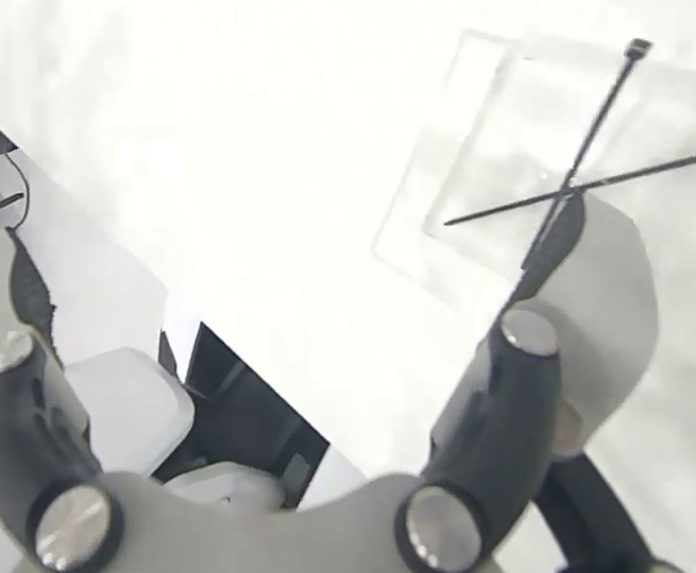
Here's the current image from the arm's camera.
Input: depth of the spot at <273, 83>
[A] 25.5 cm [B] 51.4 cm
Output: A
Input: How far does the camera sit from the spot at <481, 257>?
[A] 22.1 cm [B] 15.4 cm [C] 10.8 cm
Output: A
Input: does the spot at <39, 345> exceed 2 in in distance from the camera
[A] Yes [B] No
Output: A
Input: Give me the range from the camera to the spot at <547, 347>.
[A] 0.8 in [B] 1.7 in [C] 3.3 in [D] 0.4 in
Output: C
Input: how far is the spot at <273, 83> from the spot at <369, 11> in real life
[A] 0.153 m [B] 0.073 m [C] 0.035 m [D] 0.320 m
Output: B
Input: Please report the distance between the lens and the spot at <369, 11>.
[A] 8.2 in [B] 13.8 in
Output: A
